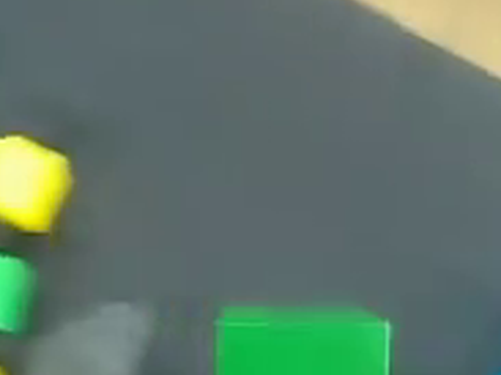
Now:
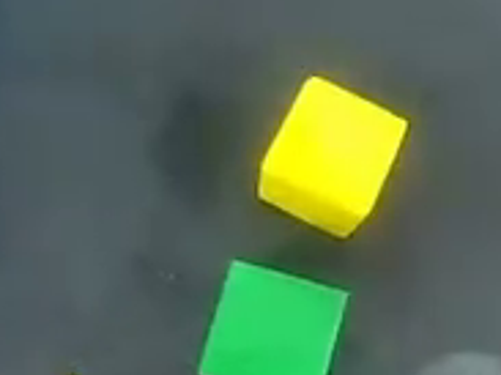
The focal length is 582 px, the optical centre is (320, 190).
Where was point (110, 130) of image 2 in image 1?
out of view
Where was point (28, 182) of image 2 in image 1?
out of view
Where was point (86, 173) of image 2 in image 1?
out of view
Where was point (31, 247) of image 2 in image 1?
out of view
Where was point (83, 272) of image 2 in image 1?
out of view
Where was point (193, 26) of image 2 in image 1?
out of view
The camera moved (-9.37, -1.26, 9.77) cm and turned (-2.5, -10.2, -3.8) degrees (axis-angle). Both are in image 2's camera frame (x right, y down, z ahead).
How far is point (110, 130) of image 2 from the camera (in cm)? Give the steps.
Match in image 1: out of view, so can't triangulate
Estimated depth ≈ 17.2 cm
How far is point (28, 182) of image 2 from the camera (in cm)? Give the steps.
Match in image 1: out of view, so can't triangulate
Estimated depth ≈ 16.5 cm
